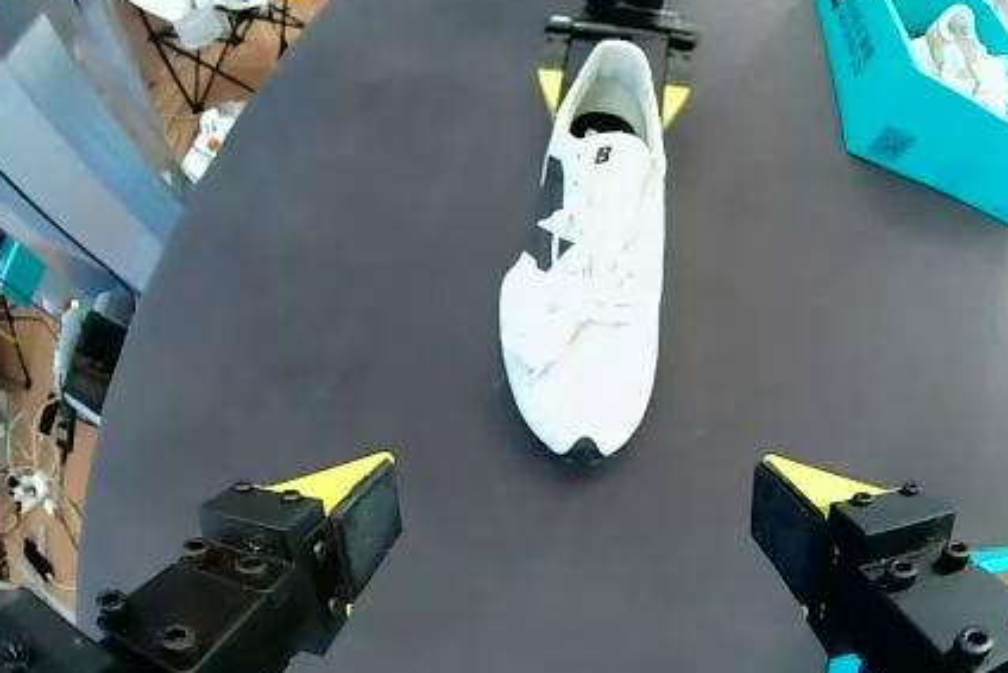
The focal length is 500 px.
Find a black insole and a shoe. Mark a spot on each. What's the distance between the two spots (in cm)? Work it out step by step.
Black insole: pixel (583, 120), depth ≈ 36.5 cm
Shoe: pixel (578, 303), depth ≈ 29.6 cm
Difference across the image ≈ 13.5 cm
Depth difference = 36.5 − 29.6 = 6.9 cm
Distance = √(difference across the image² + depth difference²) = √(13.5² + 6.9²) = 15.2 cm
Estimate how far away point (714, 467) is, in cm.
33.6
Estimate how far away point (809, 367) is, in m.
0.375
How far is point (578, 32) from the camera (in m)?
0.403
